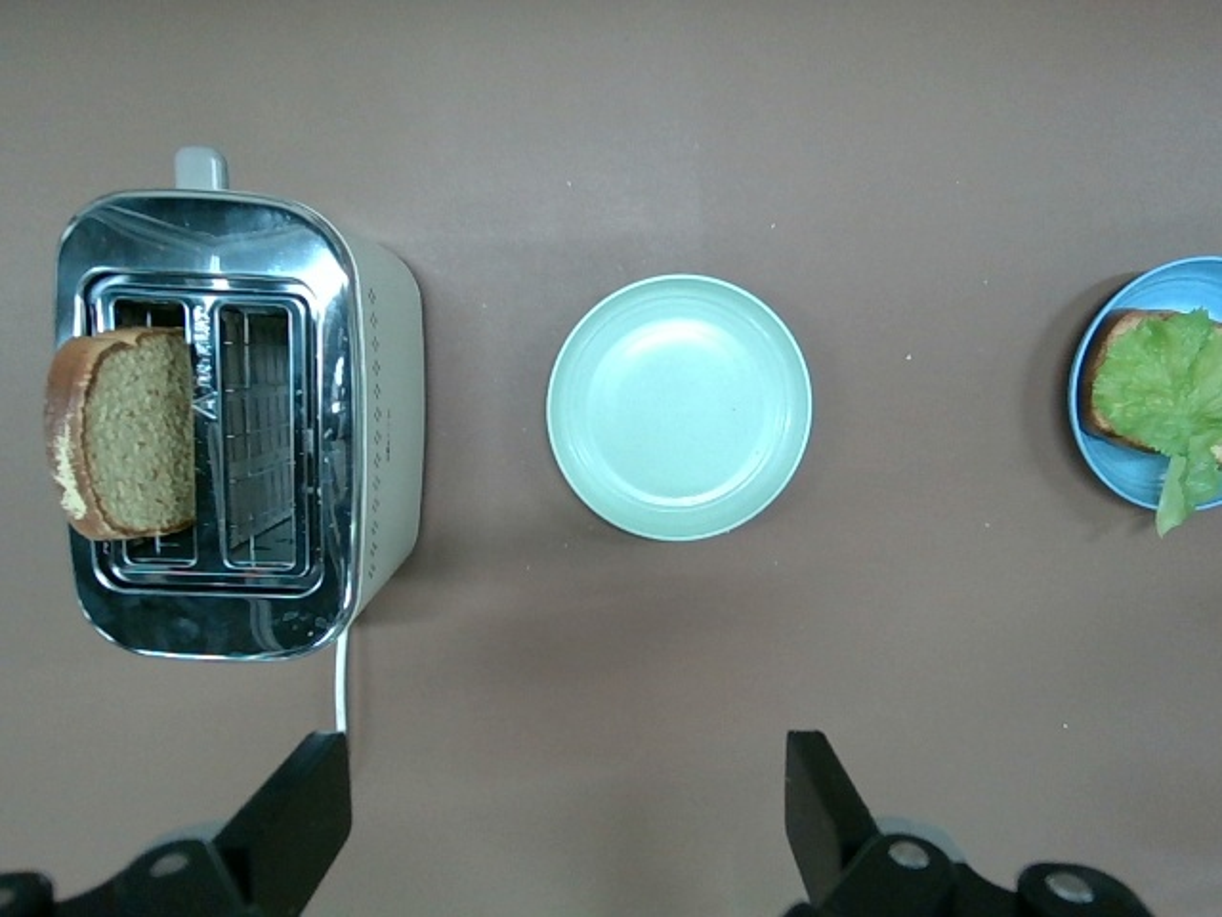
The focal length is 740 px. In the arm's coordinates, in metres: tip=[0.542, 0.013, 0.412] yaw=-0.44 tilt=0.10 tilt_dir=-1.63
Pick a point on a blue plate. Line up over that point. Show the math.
Blue plate: pixel (680, 405)
Where the gripper would land: (584, 454)
Gap right in the picture ≈ 0.075 m
Gap up in the picture ≈ 0.035 m
Picture right, in the arm's axes = (cos(yaw), sin(yaw)) = (cos(-0.44), sin(-0.44)) = (0.905, -0.426)
Picture up, in the arm's axes = (-sin(yaw), cos(yaw)) = (0.426, 0.905)
Move = gap right × picture right + gap up × picture up = 0.075 × (0.905, -0.426) + 0.035 × (0.426, 0.905) = (0.083, 0.000) m
New position = tip + move = (0.542, 0.013) + (0.083, 0.000) = (0.625, 0.013) m
Distance to move = √(0.083² + 0.000²) = 0.083 m
Lined up already (within 0.02 m)? 0.083 ≥ 0.02, so no
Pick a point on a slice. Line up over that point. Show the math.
Slice: pixel (117, 415)
Where the gripper would land: (584, 454)
Gap right in the picture ≈ -0.220 m
Gap up in the picture ≈ 0.057 m
Picture right, in the arm's axes = (cos(yaw), sin(yaw)) = (cos(-0.44), sin(-0.44)) = (0.905, -0.426)
Picture up, in the arm's axes = (-sin(yaw), cos(yaw)) = (0.426, 0.905)
Move = gap right × picture right + gap up × picture up = -0.220 × (0.905, -0.426) + 0.057 × (0.426, 0.905) = (-0.175, 0.145) m
New position = tip + move = (0.542, 0.013) + (-0.175, 0.145) = (0.367, 0.158) m
Distance to move = √((-0.175)² + 0.145²) = 0.227 m
Lined up already (within 0.02 m)? 0.227 ≥ 0.02, so no
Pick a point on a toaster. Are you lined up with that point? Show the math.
Toaster: pixel (298, 319)
Where the gripper would land: (584, 454)
Gap right in the picture ≈ -0.143 m
Gap up in the picture ≈ 0.100 m
Picture right, in the arm's axes = (cos(yaw), sin(yaw)) = (cos(-0.44), sin(-0.44)) = (0.905, -0.426)
Picture up, in the arm's axes = (-sin(yaw), cos(yaw)) = (0.426, 0.905)
Move = gap right × picture right + gap up × picture up = -0.143 × (0.905, -0.426) + 0.100 × (0.426, 0.905) = (-0.087, 0.151) m
New position = tip + move = (0.542, 0.013) + (-0.087, 0.151) = (0.455, 0.164) m
Distance to move = √((-0.087)² + 0.151²) = 0.174 m
Lined up (within 0.02 m)? 0.174 ≥ 0.02, so no
